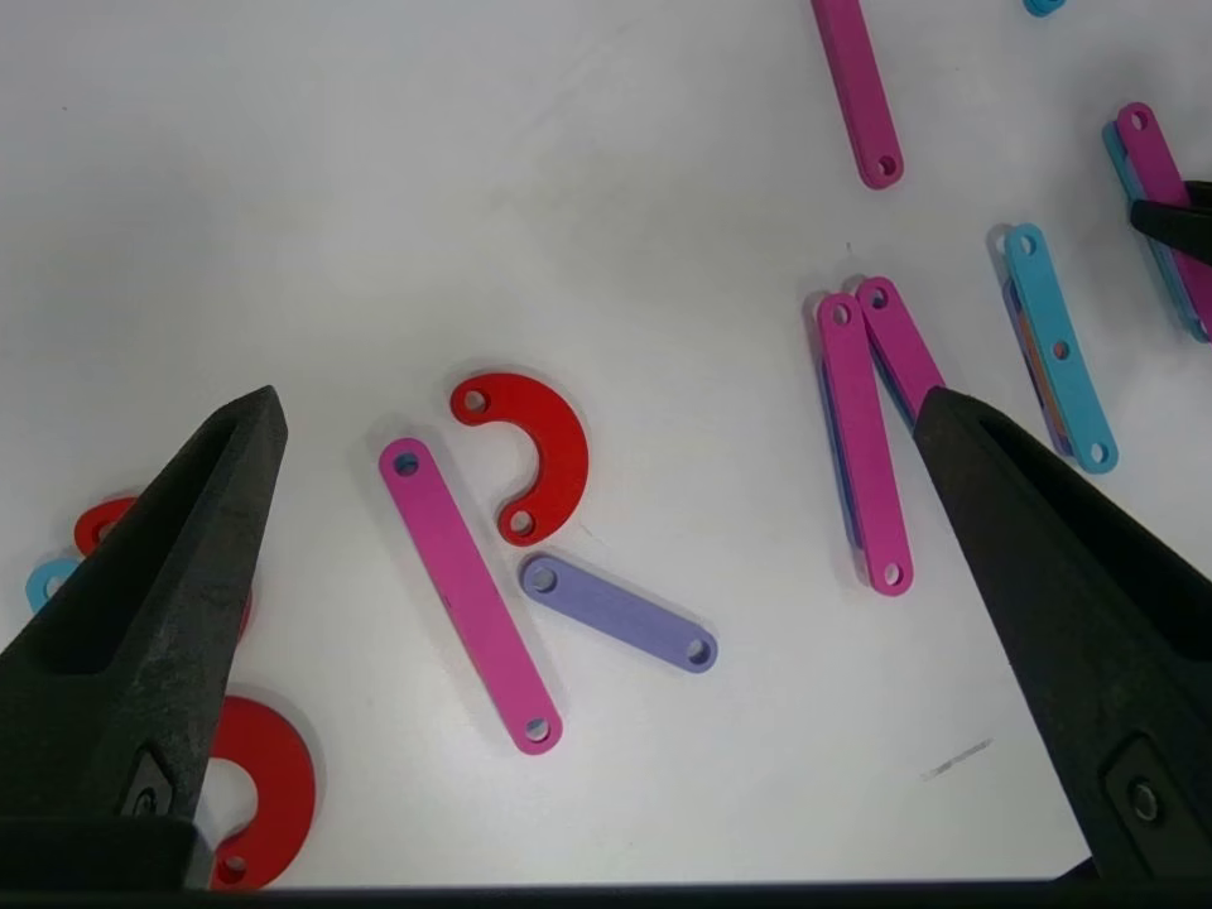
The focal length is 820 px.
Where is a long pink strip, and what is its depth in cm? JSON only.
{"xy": [840, 320], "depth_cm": 34.8}
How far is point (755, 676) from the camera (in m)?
0.34
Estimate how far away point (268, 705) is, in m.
0.30
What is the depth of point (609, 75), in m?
0.34
